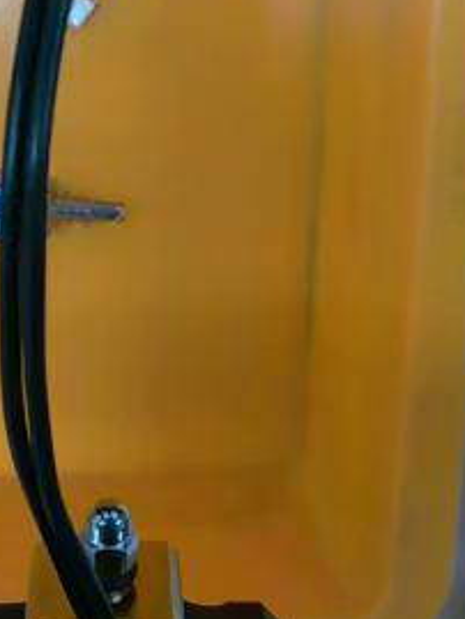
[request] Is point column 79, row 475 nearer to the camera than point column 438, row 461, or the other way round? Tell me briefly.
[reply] The nearer one is point column 438, row 461.
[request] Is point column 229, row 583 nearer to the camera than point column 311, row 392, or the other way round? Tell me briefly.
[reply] The nearer one is point column 229, row 583.
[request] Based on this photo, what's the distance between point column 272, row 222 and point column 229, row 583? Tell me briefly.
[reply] About 10.1 centimetres.
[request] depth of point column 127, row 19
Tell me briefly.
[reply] Looks like 24.4 centimetres.
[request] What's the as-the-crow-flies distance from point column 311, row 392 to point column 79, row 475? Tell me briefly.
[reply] Roughly 7.7 centimetres in a straight line.
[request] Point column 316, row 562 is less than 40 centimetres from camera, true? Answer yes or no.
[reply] yes
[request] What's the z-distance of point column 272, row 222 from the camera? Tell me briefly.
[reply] It's 27.1 centimetres away.
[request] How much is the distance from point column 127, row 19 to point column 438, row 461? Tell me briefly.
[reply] Approximately 14.0 centimetres.
